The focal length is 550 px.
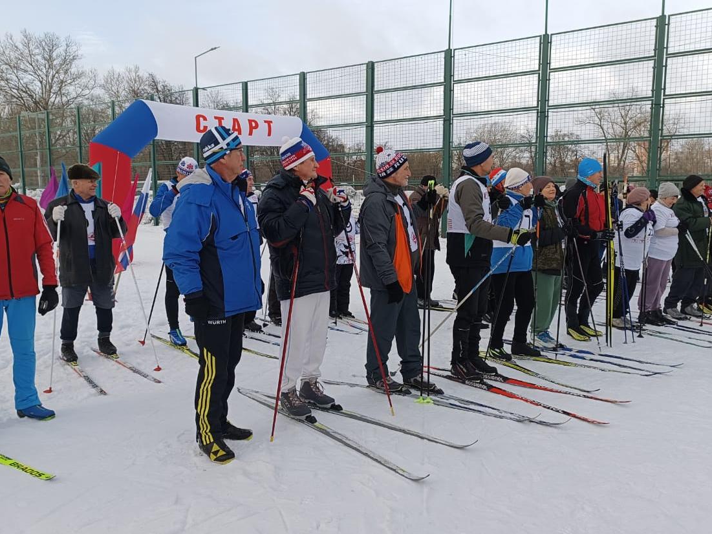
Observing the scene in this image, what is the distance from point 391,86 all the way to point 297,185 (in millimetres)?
12364

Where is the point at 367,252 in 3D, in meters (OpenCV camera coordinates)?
(0.09, -0.11, 4.14)

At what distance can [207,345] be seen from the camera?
10.5 ft

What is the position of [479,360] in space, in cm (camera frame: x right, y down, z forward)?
(109, 82, 481)

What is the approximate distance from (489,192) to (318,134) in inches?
480

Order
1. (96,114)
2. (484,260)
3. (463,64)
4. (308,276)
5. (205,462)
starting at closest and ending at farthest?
(205,462) < (308,276) < (484,260) < (463,64) < (96,114)

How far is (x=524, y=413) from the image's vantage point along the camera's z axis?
3875mm

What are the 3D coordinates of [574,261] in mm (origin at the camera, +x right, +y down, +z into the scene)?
(2535, -64, 6326)

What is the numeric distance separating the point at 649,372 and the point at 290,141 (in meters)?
3.77

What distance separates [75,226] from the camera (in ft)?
16.9

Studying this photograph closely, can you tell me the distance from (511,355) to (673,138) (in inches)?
342

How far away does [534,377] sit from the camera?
4808 mm

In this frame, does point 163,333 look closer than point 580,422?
No

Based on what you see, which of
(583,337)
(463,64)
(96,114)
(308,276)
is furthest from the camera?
(96,114)

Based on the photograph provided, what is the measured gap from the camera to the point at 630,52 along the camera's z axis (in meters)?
11.9

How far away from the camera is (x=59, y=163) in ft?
77.4

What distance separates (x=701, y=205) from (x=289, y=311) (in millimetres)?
6668

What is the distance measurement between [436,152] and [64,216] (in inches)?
437

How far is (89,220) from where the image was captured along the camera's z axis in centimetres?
526

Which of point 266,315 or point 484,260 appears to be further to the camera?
point 266,315

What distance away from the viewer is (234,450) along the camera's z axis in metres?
3.33

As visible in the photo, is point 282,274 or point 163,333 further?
point 163,333

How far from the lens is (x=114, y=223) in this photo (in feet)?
17.9
